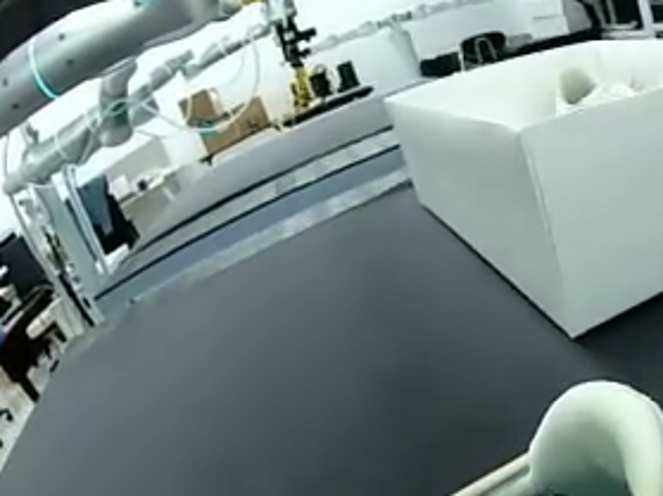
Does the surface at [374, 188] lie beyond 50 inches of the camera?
no
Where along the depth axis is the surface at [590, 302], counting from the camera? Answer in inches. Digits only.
11
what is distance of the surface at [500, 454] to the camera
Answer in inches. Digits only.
9
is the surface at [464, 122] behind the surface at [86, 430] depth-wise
no
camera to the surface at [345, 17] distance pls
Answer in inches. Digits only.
168
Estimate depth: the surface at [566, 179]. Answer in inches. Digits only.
10
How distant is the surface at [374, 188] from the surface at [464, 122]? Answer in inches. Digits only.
19
